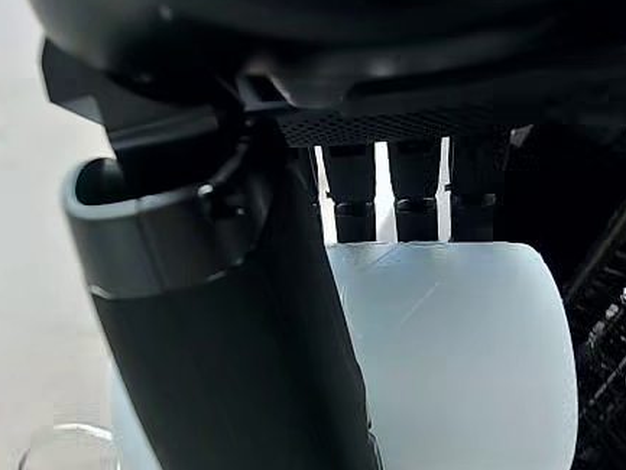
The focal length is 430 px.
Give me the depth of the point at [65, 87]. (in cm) 6.8 centimetres
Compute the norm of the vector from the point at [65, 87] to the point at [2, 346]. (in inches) 21.9 inches
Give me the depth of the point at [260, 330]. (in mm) 67 millimetres
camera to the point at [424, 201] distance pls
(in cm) 16.1 centimetres
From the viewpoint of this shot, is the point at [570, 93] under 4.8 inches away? Yes
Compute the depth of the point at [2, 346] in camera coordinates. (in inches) 20.1 inches
